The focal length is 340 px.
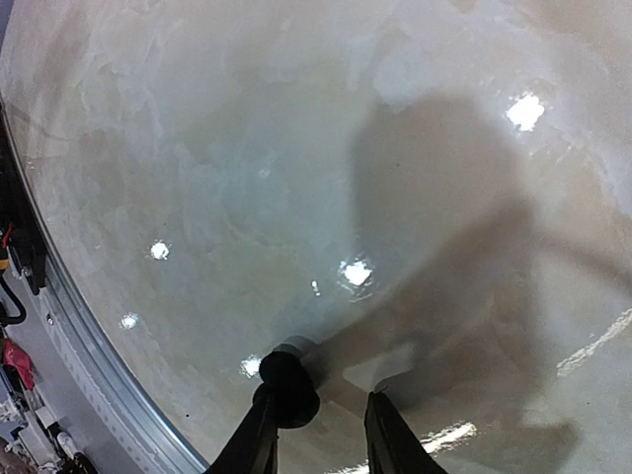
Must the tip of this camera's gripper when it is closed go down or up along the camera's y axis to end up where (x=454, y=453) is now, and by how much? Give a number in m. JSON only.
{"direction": "down", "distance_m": 0.017}

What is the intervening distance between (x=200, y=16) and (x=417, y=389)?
0.135 meters

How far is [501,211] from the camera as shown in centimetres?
6.8

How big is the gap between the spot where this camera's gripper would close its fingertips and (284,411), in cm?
1.5

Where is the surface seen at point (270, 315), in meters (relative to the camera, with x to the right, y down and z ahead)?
(-0.015, 0.025, 0.105)

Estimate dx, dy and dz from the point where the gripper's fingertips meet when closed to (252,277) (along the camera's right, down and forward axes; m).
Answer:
(-0.022, -0.039, 0.011)

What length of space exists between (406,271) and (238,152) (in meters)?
0.058

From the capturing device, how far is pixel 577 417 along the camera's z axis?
6.6cm

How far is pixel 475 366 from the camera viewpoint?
0.256 feet

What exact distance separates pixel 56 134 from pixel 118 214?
8.8cm

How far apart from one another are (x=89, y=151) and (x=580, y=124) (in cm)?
18.9

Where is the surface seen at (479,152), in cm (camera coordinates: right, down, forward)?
(3.6, -1.8, 6.7)

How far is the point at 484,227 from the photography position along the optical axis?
0.230ft

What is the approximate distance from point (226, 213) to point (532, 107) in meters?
0.089

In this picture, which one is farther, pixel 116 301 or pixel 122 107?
pixel 116 301

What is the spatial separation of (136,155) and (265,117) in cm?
6.4

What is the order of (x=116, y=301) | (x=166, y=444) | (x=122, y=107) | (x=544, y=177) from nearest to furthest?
(x=544, y=177), (x=122, y=107), (x=116, y=301), (x=166, y=444)

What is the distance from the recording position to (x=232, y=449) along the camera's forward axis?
6.3 centimetres

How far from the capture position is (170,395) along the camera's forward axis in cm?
15.2

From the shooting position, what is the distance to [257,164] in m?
0.094

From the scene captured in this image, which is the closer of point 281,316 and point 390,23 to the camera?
point 390,23

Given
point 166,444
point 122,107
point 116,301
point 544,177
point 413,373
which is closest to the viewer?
point 544,177

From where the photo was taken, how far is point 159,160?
0.112 meters

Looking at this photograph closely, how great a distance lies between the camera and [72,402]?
0.287 meters

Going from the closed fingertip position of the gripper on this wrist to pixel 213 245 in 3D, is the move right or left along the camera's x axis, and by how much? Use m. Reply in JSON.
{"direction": "left", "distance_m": 0.036}

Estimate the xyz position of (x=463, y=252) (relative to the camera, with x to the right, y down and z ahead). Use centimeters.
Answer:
(3.4, 0.4, 7.4)
